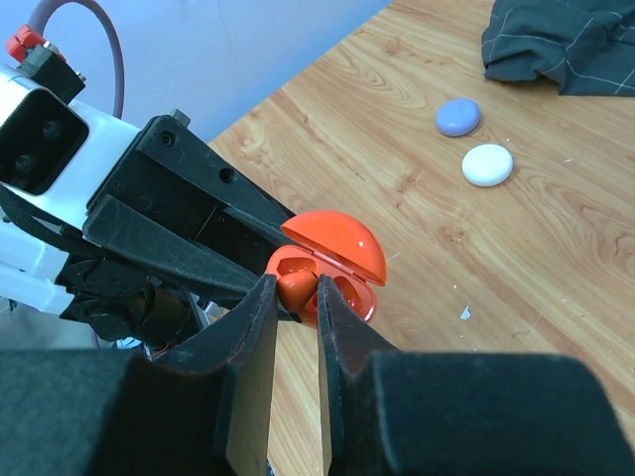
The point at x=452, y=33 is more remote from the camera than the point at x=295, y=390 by seven inches.
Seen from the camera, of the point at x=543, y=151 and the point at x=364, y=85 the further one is the point at x=364, y=85.
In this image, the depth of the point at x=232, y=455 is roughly three inches.
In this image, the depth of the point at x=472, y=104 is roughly seventeen inches.
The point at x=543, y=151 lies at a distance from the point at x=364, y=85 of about eleven inches.
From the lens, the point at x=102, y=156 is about seven inches away.
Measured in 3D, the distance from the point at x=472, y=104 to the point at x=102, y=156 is sixteen inches.
